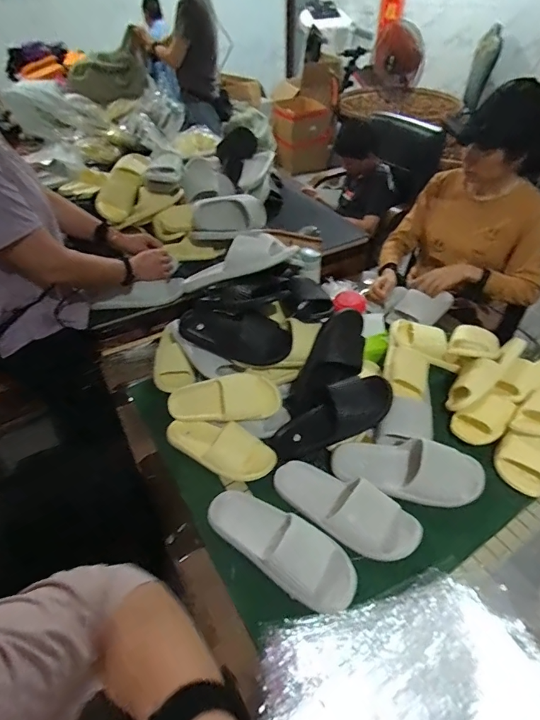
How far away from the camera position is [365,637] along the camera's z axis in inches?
23.14

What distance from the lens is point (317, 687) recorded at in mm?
555

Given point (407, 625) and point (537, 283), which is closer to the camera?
point (407, 625)

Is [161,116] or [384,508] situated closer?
[384,508]

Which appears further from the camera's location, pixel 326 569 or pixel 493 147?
pixel 493 147

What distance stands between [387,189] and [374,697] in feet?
5.92

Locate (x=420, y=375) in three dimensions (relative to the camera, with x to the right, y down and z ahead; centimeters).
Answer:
(34.2, 3.6, 91.9)

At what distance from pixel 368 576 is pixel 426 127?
1731 millimetres

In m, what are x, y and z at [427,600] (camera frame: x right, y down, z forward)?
(0.232, 0.355, 0.598)

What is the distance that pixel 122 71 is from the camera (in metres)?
2.07

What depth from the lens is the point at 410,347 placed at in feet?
3.03

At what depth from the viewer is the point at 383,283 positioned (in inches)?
45.14

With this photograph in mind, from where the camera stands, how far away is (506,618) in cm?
60.1

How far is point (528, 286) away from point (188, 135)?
5.244 ft

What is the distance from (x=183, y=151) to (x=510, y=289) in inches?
61.56

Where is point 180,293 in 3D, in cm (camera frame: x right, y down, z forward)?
(-24.5, -18.3, 110.9)

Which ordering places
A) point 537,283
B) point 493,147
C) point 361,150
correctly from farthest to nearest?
point 361,150, point 537,283, point 493,147

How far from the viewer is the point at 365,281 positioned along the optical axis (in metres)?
1.31

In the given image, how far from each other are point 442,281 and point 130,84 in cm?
215.4

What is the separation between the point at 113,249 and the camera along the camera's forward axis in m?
1.11

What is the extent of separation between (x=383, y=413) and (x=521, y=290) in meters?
0.67

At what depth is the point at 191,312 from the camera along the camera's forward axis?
3.097 ft

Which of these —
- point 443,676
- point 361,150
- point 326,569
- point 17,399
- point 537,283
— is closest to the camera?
point 443,676
